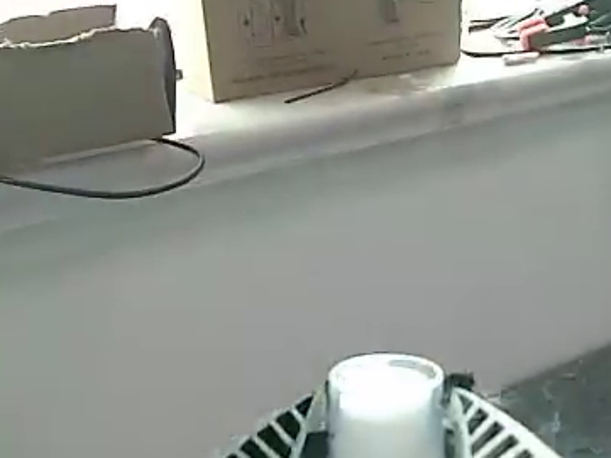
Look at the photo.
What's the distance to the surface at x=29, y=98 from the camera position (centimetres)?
35.1
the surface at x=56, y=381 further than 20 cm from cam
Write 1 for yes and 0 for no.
1
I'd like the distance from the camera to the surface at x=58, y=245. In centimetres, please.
42.2
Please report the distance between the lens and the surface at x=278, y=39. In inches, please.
19.5
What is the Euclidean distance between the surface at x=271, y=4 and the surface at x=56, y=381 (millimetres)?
259
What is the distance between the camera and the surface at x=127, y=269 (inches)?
17.5
